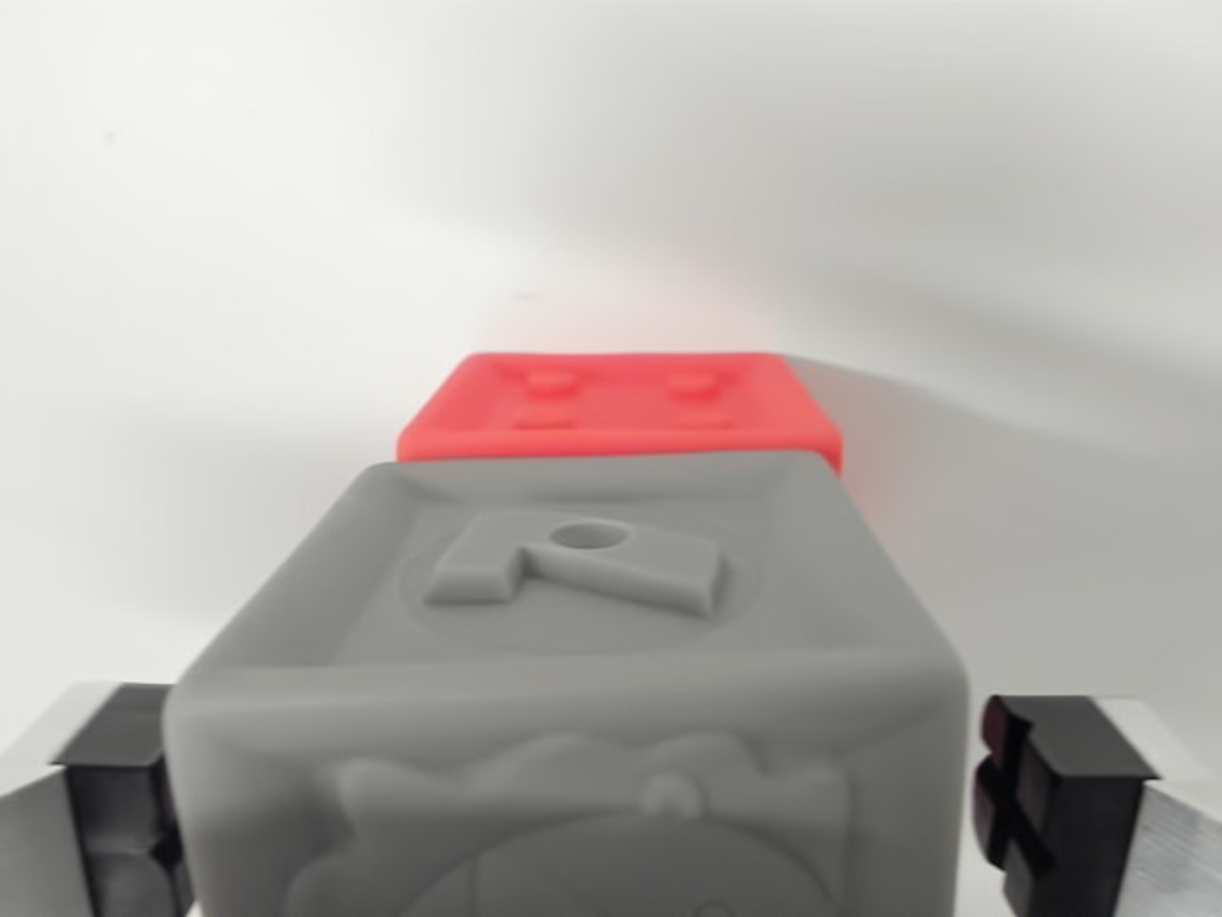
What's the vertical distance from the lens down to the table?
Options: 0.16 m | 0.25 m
0.16 m
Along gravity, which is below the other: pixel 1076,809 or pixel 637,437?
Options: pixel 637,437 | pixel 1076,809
pixel 637,437
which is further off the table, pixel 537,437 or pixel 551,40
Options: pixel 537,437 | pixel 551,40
pixel 537,437
